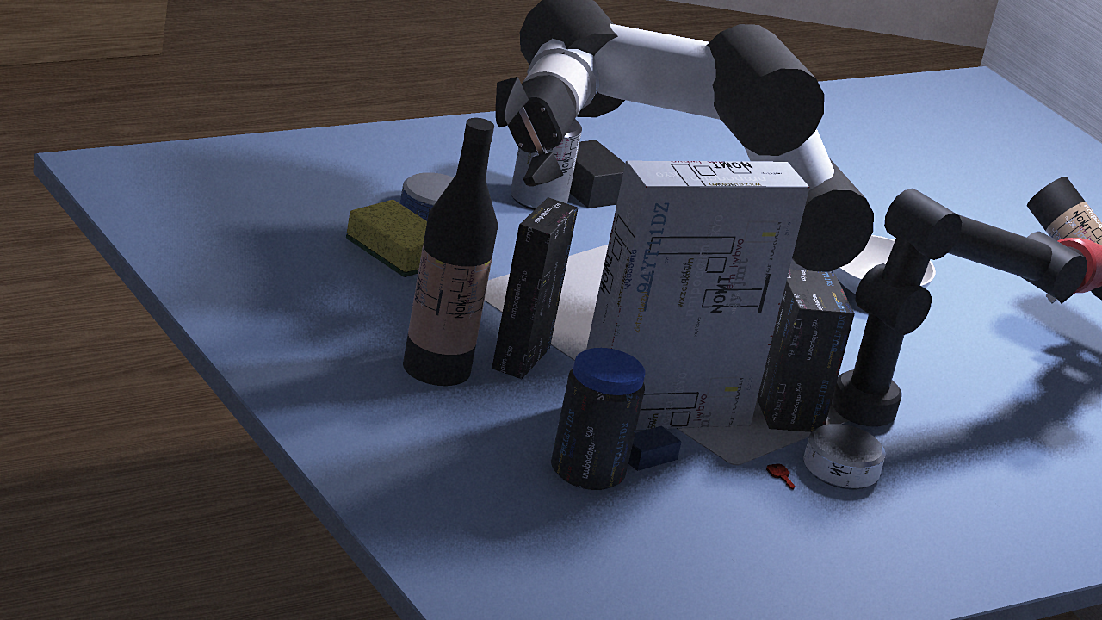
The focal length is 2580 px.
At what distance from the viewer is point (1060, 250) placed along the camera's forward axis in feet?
9.645

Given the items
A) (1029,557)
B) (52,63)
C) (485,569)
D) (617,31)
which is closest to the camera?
(485,569)

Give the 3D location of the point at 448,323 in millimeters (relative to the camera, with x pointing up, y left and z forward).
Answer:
(-14, 110, 2794)

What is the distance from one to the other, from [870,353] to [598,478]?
390mm

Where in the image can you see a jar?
(598, 418)

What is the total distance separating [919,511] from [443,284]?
1.859ft

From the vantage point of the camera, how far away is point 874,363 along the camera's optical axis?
2.893m

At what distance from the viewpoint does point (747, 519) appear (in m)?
2.702

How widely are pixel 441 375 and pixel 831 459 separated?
1.421ft

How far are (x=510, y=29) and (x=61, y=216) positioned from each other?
4.608 feet

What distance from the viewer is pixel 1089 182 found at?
3.636 m

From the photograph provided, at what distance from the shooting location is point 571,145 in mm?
3215

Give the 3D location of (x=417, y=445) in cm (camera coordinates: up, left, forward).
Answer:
(-14.3, 14.0, 271.6)

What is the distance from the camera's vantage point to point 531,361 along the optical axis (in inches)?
113.68

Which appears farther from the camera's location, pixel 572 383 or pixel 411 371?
pixel 411 371

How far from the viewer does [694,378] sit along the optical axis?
2809 mm

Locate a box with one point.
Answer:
[535,287]

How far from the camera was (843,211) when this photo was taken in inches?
116.81

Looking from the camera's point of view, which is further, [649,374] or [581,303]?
[581,303]
